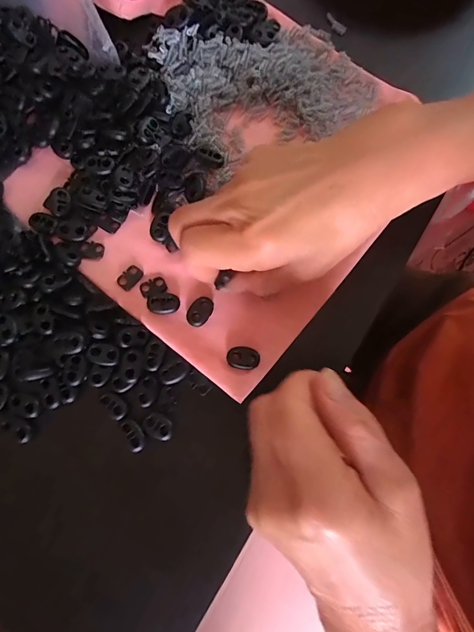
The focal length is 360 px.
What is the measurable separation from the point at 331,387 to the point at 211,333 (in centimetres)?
10.0

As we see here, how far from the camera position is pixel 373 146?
184mm

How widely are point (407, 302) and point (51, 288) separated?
41.0 cm

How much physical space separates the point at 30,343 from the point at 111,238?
91 millimetres

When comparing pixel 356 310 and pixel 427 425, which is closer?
pixel 427 425

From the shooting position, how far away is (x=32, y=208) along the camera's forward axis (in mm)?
259

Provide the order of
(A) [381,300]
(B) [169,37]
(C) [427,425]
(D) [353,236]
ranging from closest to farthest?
(D) [353,236]
(B) [169,37]
(C) [427,425]
(A) [381,300]

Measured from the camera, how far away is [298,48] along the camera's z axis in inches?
11.33

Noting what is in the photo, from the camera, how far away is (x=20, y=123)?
0.257 meters

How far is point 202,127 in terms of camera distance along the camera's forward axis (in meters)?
0.270

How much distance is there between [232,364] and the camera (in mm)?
238

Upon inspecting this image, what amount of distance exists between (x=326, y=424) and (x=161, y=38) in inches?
11.77

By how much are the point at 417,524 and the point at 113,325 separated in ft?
0.646

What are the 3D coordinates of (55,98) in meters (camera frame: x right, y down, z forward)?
(-0.128, -0.153, 0.253)

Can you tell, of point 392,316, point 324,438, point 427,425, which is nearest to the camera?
point 324,438

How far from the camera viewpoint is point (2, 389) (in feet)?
0.768

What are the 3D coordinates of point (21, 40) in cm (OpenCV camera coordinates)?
(-14.8, -18.9, 24.7)

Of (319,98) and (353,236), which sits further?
(319,98)

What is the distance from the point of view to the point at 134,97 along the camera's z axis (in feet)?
0.862

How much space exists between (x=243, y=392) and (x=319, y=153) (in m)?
0.149

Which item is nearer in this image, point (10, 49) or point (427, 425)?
point (10, 49)

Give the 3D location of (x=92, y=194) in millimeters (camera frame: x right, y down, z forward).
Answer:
(-103, -86, 256)

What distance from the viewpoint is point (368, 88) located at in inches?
11.20
